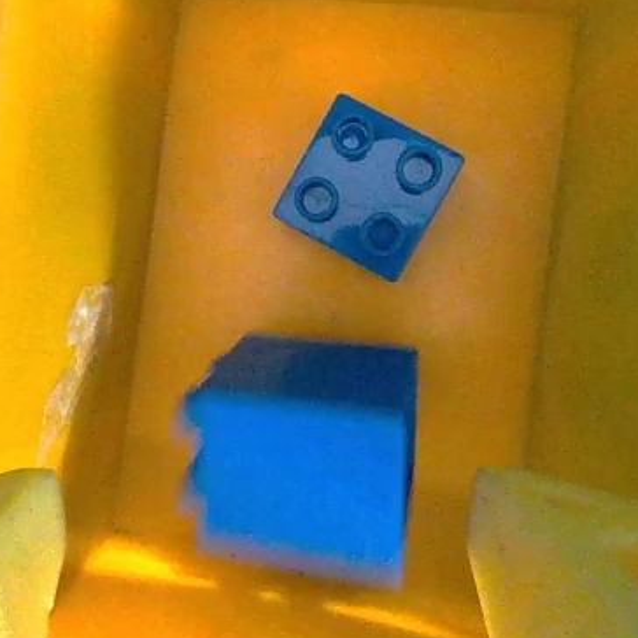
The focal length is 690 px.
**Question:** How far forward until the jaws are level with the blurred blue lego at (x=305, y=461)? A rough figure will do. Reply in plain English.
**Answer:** Ignoring sideways offset, the blurred blue lego at (x=305, y=461) is ahead of the fingertips along the approach axis by 26mm.

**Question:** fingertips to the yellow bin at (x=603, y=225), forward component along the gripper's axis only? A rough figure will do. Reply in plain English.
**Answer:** The along-axis distance from the fingertips to the yellow bin at (x=603, y=225) works out to 50mm.

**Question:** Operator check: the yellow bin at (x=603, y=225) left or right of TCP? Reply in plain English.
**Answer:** Measured against the claw, the yellow bin at (x=603, y=225) lies right.

